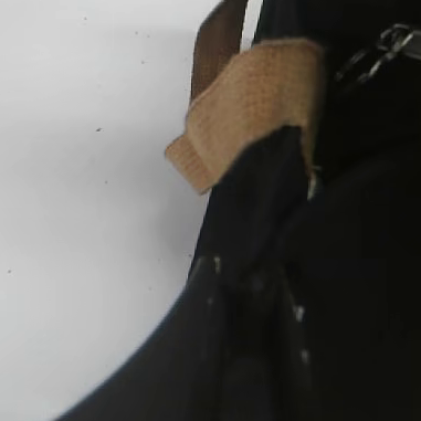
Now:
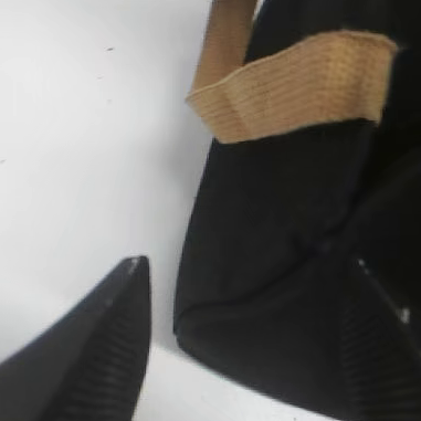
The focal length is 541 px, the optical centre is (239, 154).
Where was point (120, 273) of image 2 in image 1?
on the gripper
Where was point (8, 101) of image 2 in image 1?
[4, 196]
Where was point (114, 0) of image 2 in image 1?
[93, 73]
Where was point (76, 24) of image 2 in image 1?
[60, 105]
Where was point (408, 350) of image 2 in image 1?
on the gripper
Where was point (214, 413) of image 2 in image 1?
out of view
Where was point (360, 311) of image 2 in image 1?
on the gripper
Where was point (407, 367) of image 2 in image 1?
on the gripper
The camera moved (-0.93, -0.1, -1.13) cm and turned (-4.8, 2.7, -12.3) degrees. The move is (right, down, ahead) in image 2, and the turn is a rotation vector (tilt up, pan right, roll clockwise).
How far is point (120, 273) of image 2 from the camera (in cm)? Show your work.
Match in image 1: it moves with the camera, so can't triangulate
Estimated depth ≈ 10.7 cm
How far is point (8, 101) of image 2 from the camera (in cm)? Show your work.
Match in image 1: (4, 196)
Lens distortion: small
Corrected for the turn = (4, 196) rotated by (4.8, -2.7, 12.3) degrees = (-26, 96)
Disparity in x = -26 - 8 = -34 px
Pixels from centre = -26 - 239 = -265 px
Depth = (focal length × move right - pixels from centre × move ahead) / disparity = (541 × (-0.93) - (-265) × (-1.13)) / (-34) = (-503.13 - 299.45) / (-34) = -802.58 / (-34) = 23.6 cm
